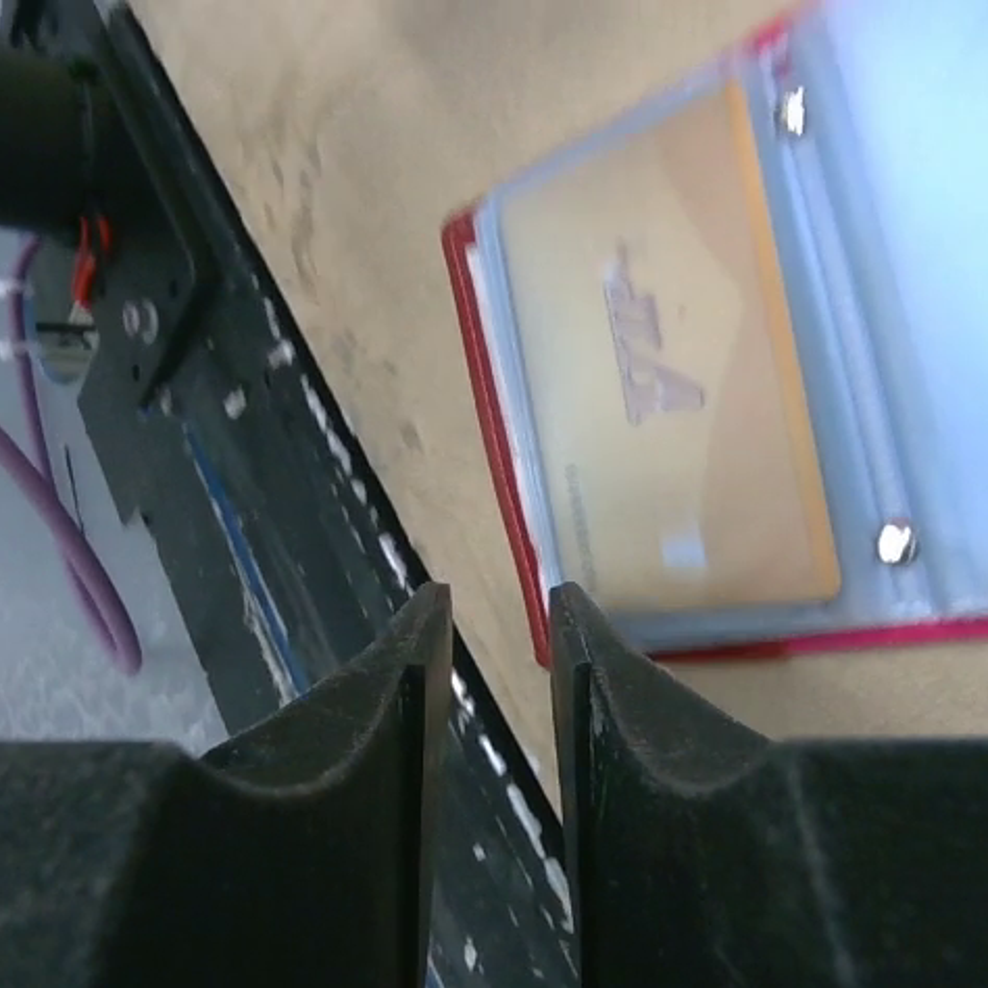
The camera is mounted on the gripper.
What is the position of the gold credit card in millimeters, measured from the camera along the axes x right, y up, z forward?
(27, 49, 159)
